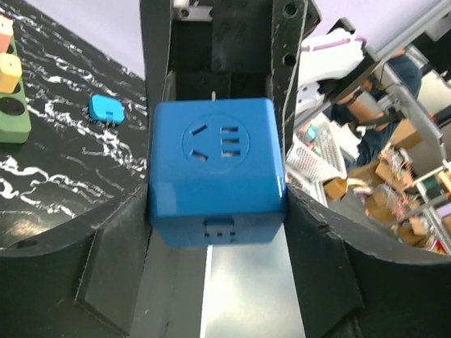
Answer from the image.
- straight-line distance the green power strip at column 10, row 125 to the cube at column 217, row 168: 0.450 meters
- the green power strip distance from lens: 0.460 meters
- nearer to lens (the cube / the small blue plug): The cube
- width of the cube: 0.058 meters
- breadth of the small blue plug: 0.072 meters
